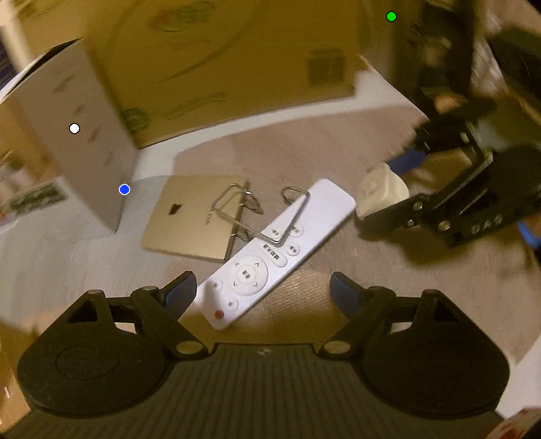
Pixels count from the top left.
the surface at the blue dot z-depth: 26.1 centimetres
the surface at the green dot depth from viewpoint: 61.0 centimetres
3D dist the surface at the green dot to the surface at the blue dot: 98.4 centimetres
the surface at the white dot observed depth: 17.4 centimetres
